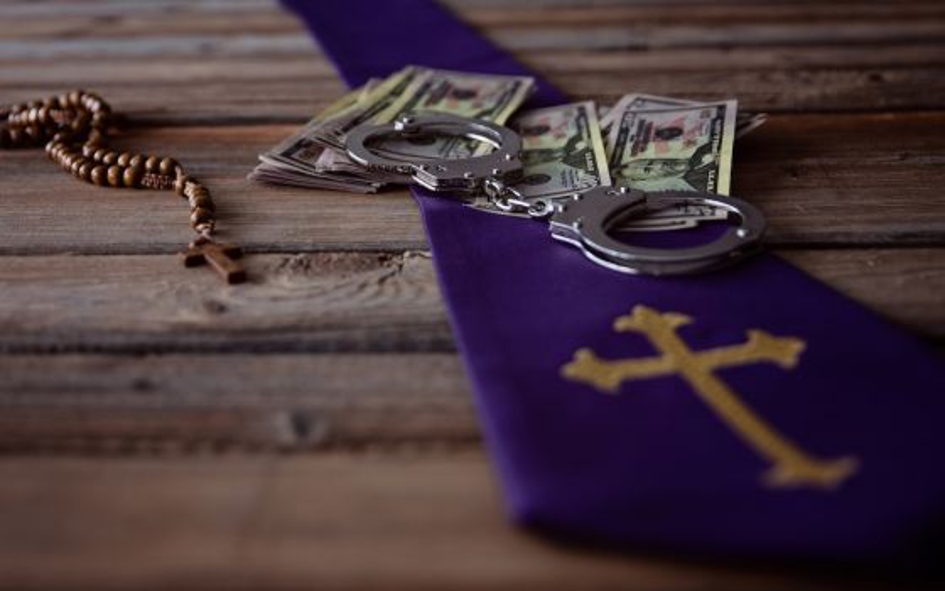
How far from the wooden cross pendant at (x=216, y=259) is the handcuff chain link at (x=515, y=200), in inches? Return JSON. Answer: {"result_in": 5.7}
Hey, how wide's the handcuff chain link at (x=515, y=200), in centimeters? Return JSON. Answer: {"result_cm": 1.0}
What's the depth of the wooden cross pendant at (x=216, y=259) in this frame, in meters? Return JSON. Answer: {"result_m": 0.750}
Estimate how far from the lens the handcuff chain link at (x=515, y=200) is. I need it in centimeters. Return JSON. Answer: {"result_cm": 80.3}
